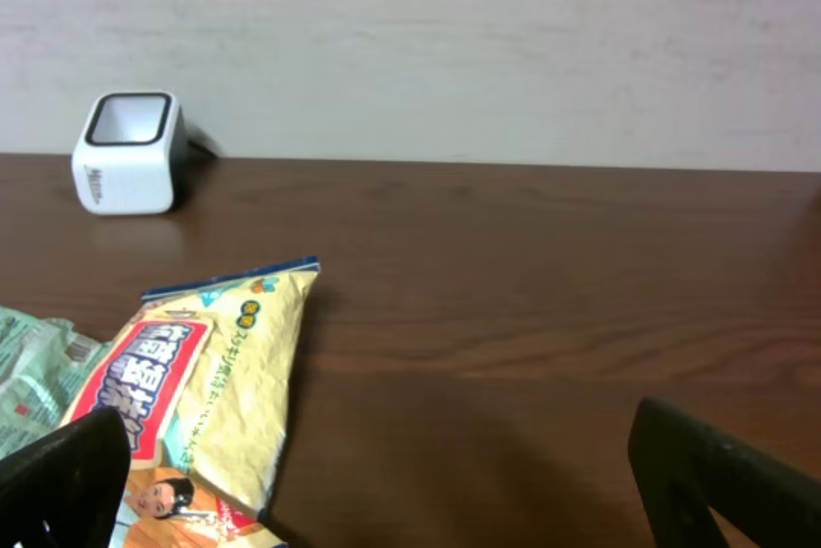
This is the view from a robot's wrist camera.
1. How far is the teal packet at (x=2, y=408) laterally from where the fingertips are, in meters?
left by 0.180 meters
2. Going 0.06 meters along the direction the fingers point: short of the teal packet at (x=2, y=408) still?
yes
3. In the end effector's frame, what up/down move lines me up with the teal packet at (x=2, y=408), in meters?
down by 0.088 meters
